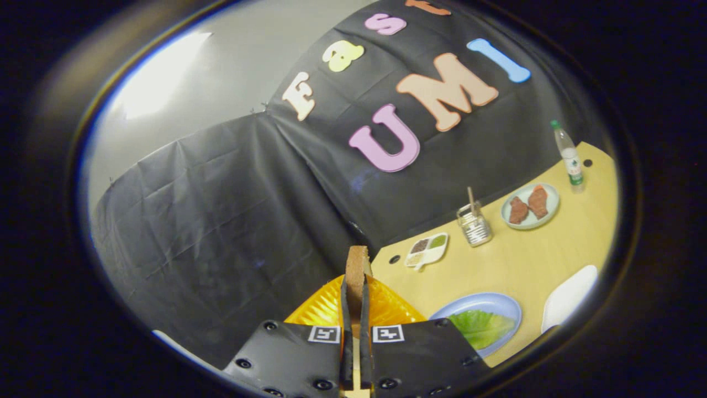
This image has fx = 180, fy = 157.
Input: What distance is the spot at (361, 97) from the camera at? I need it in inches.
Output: 30.7
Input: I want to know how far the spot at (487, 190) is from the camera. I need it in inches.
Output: 27.1
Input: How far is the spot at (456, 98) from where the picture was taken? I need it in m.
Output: 0.554
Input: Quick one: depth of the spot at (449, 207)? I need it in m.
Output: 0.839
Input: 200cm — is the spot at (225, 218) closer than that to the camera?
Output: yes
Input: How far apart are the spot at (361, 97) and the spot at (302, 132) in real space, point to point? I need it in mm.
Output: 509
